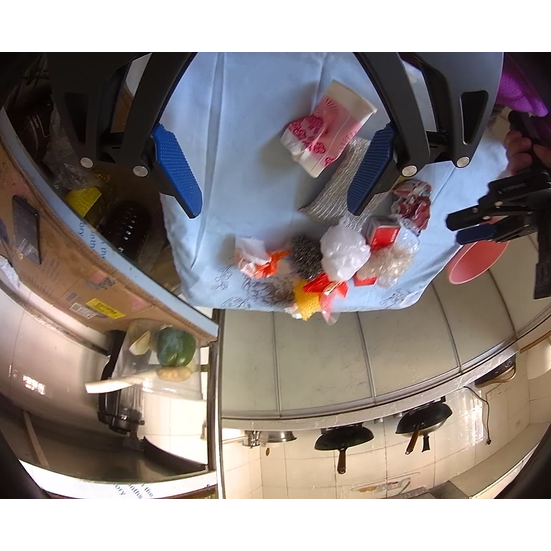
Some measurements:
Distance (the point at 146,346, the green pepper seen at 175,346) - 6.6 centimetres
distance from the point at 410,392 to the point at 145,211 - 119.2 centimetres
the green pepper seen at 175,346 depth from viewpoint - 39.3 centimetres
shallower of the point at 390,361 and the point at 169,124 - The point at 169,124
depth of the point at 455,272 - 41.3 centimetres
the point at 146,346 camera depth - 37.0 centimetres
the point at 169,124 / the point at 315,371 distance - 90.6 centimetres
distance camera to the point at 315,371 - 80.8 centimetres
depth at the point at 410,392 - 59.9 centimetres
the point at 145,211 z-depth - 62.9 centimetres
